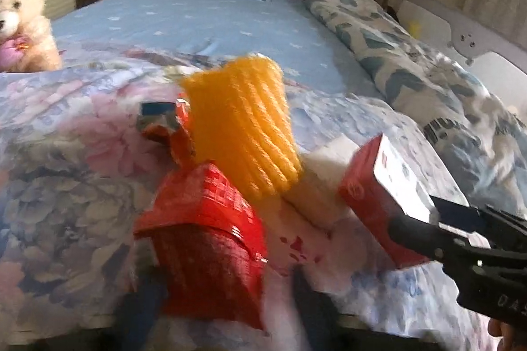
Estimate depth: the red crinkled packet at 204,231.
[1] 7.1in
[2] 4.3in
2
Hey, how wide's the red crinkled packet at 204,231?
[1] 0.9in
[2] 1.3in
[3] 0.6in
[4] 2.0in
4
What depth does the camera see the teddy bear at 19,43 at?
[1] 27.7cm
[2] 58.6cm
1
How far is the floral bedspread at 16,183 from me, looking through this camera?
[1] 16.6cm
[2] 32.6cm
1
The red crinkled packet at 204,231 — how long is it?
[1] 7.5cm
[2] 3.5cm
1
